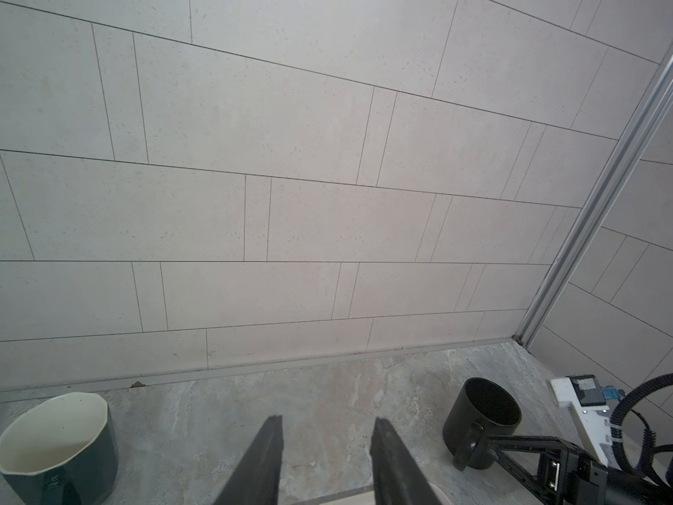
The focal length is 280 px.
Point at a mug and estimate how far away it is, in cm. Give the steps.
Position in the image: (477, 414)
Edges: (455, 466), (501, 387)
Span in pixels = √((501 − 455)² + (466 − 387)²) = 91 px
True span ≈ 13.4 cm
Depth = focal length × true span / span in pixels = 280 × 13.4 / 91 = 41.2 cm
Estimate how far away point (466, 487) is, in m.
0.406
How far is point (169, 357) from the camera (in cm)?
50.5
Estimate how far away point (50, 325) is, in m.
0.422
